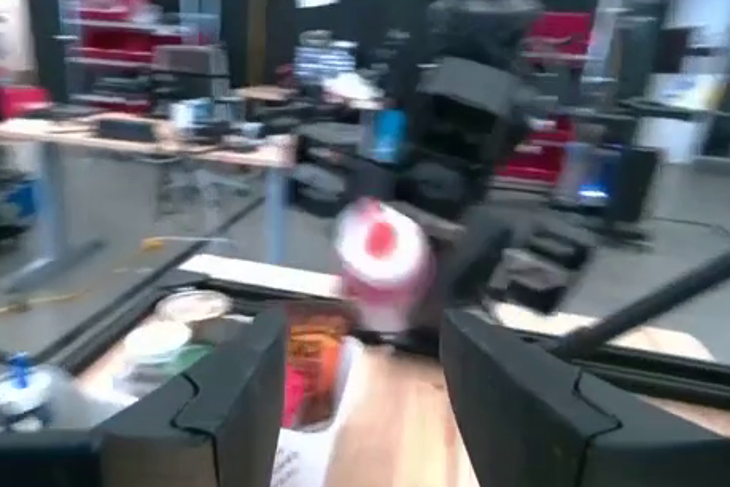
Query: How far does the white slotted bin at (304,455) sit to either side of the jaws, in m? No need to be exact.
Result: Something like 0.02 m to the left.
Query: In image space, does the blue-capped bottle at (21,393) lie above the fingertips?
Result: No.
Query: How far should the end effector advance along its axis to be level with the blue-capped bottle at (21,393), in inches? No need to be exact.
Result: 8 in in the pointing direction.
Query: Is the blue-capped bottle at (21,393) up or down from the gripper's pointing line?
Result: You'd move down.
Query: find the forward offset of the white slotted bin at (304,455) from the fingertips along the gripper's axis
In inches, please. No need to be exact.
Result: Roughly 8 in ahead of the tips.
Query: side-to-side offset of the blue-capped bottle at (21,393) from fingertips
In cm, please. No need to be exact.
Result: Close to 23 cm to the left.
